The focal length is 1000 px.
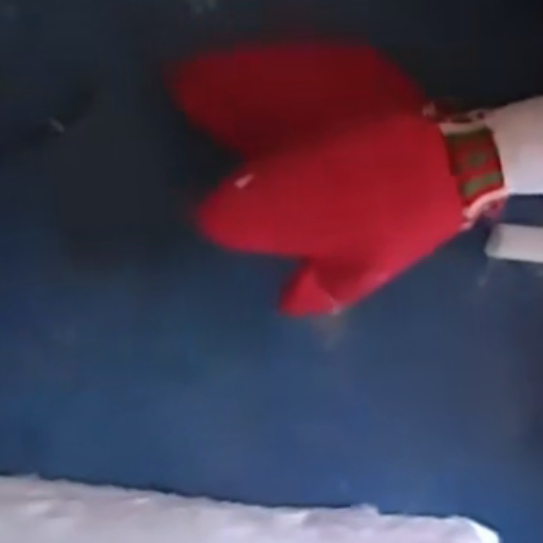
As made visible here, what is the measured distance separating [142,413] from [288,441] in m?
0.065

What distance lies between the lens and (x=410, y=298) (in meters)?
0.440

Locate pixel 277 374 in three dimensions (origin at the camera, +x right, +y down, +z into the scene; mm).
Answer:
(3, 45, 438)

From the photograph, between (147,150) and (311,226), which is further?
(147,150)

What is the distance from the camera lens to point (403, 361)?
44.5cm

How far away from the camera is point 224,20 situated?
1.387 ft

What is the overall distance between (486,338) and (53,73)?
0.712 feet

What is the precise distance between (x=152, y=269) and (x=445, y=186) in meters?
0.134

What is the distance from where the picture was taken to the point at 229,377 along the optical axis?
1.430 feet

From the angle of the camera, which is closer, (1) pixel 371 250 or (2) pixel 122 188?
(1) pixel 371 250

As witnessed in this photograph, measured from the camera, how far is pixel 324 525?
397 mm

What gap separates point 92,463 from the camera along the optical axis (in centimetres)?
43.7

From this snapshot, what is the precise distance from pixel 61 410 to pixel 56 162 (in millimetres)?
105

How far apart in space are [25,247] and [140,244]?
4.7 centimetres

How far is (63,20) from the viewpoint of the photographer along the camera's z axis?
1.359ft

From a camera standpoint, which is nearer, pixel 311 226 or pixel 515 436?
pixel 311 226

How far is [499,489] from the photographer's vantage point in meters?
0.458

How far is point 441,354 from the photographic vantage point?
0.446m

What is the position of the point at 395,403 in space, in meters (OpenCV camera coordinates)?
(0.056, 0.060, 0.447)

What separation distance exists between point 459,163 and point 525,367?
0.427 feet

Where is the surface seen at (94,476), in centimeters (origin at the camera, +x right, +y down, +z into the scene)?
(-7.6, 8.9, 43.8)
